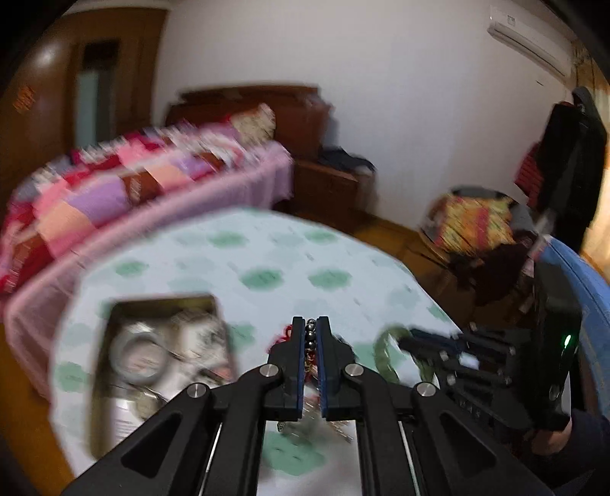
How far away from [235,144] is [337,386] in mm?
1523

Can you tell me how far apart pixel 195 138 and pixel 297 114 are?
78.3 cm

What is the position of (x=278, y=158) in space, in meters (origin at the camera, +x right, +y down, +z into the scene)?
(-0.207, -0.743, 1.548)

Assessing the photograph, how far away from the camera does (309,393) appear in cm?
22.1

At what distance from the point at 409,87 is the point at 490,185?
1.001 m

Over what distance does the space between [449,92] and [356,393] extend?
201.9 centimetres

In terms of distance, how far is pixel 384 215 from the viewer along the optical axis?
1.907 metres

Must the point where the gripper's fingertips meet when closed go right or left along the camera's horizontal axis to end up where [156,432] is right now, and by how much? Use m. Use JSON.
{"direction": "left", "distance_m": 0.044}

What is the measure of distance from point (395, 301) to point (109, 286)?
0.457 metres

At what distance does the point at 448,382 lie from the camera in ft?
0.427

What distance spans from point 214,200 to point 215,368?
0.982m

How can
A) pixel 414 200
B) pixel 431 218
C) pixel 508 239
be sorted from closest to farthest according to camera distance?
pixel 508 239
pixel 431 218
pixel 414 200

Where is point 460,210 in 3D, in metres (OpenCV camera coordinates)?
(0.799, -0.277, 1.016)

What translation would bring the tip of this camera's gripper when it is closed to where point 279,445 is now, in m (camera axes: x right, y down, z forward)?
(-0.026, 0.138, 0.042)

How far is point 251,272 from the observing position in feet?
1.197

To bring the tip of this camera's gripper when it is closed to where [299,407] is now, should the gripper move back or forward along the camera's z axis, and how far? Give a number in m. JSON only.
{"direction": "back", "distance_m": 0.062}

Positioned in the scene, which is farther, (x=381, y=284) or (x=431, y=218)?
(x=431, y=218)

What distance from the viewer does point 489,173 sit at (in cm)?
133.9

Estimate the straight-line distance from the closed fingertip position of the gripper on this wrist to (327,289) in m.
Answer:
0.232

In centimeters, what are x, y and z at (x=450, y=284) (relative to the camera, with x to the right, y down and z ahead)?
(77.1, 11.5, 109.9)

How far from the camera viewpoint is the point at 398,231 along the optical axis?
75.19 inches

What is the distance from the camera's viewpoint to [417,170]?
63.19 inches

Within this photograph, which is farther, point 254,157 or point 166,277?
point 254,157

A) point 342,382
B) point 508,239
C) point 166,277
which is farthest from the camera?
point 508,239

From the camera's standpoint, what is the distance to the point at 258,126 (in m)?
1.544

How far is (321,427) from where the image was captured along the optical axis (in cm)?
19.4

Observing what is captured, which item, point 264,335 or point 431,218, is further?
point 431,218
